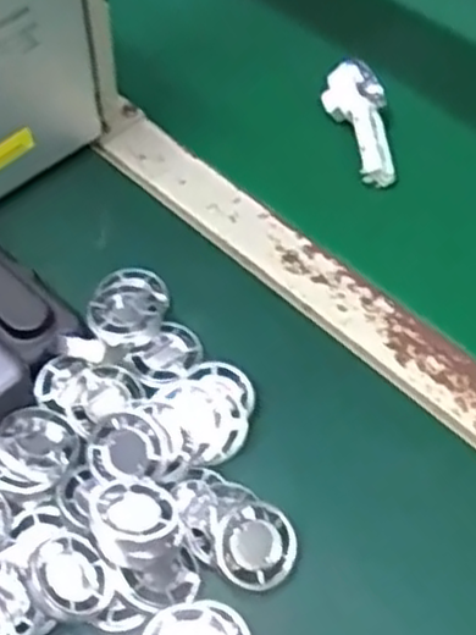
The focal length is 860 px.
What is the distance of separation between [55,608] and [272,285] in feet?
0.741

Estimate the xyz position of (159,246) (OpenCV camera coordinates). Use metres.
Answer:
(-0.048, -0.041, 0.516)

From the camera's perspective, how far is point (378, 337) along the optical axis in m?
0.479

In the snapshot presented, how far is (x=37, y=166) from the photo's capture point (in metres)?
0.545

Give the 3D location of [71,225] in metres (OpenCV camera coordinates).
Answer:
(-0.101, -0.054, 0.521)

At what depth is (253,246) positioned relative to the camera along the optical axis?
51.8 cm

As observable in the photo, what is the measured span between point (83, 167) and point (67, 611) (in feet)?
0.943

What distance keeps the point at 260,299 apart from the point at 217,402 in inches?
3.68

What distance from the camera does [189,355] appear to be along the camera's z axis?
0.455m

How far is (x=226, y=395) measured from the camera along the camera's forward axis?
43.2cm

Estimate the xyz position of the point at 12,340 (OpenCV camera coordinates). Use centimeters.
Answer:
(-11.6, 1.2, 43.5)

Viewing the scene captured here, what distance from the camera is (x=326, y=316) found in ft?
1.604

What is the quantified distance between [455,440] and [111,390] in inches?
6.96

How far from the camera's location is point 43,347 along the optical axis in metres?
0.445

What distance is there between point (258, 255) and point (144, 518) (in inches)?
7.70

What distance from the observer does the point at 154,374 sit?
1.468 ft

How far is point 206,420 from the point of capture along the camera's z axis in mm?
418
